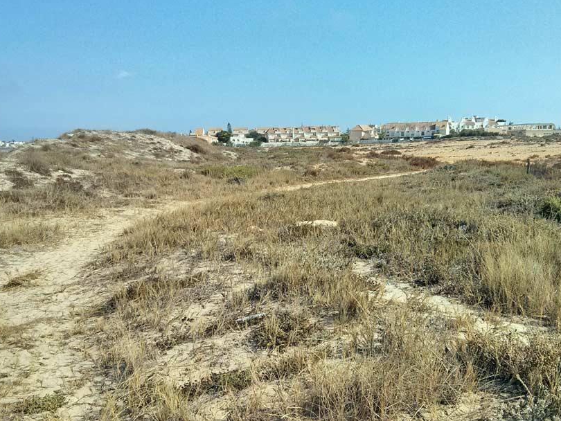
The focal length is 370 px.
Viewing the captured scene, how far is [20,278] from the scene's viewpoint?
22.0ft

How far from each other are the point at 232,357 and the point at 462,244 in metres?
4.47

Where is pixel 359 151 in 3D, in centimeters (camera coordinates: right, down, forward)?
(1112, -826, 5167)

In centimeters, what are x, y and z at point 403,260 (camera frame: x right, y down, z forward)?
(195, 79, 580)

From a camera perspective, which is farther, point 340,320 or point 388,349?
point 340,320

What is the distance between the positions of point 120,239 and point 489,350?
8089 millimetres

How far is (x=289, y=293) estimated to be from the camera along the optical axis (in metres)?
4.87

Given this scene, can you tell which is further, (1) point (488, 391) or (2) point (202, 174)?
(2) point (202, 174)

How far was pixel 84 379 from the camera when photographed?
3709 millimetres

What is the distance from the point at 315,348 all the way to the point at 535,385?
1.79 meters

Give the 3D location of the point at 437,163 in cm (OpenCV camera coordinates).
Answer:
(1409, -419, 3250)

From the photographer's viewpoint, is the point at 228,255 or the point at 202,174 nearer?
the point at 228,255

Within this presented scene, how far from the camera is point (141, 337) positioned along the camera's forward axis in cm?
435

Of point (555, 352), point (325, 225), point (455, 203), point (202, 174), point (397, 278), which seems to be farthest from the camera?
point (202, 174)

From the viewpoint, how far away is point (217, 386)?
329 centimetres

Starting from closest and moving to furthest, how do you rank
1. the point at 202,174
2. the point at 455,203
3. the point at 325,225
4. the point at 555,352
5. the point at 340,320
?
1. the point at 555,352
2. the point at 340,320
3. the point at 325,225
4. the point at 455,203
5. the point at 202,174

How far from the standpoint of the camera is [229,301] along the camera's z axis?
4.92 meters

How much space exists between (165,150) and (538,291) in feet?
114

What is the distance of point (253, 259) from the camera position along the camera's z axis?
20.9 feet

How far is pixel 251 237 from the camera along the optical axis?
25.9 feet

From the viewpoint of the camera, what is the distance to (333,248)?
668 centimetres

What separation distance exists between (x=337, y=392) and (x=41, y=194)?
14.5 meters

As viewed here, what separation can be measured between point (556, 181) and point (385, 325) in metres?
14.0
